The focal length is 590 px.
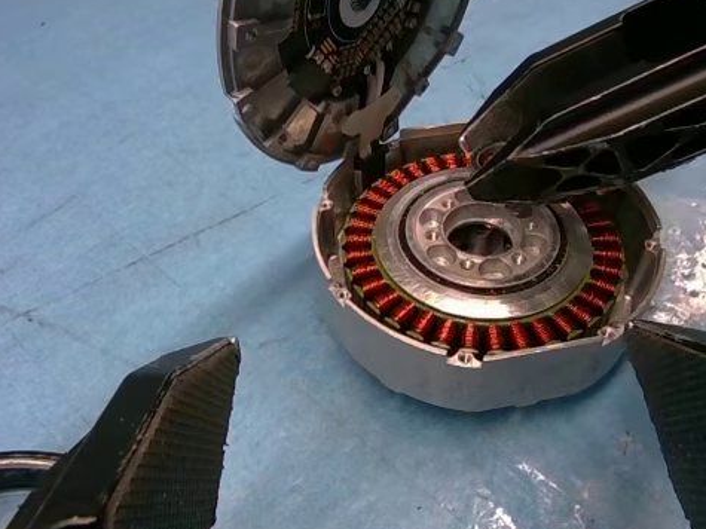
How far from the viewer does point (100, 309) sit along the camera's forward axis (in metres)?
0.17

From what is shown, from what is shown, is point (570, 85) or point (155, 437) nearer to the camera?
point (155, 437)

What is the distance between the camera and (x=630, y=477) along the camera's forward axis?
13.6 cm

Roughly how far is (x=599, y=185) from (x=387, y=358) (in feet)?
0.22

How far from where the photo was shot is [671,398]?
89mm

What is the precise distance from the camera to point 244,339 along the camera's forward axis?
16.9 cm

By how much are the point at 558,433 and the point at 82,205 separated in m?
0.17

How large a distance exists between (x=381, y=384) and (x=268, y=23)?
0.307 ft

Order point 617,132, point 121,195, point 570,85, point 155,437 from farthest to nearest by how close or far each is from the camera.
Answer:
1. point 121,195
2. point 570,85
3. point 617,132
4. point 155,437

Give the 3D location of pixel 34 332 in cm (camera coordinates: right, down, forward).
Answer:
(-9.0, 1.9, 16.9)

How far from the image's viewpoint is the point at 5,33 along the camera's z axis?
11.91 inches

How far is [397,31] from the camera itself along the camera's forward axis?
159 millimetres

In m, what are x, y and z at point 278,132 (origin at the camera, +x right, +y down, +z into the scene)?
(-0.018, -0.032, 0.145)

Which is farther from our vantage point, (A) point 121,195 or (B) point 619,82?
(A) point 121,195

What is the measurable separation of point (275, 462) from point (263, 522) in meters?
0.01

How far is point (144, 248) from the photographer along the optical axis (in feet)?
0.63

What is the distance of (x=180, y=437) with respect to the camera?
0.08 meters

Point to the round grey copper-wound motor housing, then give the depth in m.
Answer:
[488, 266], 0.150 m
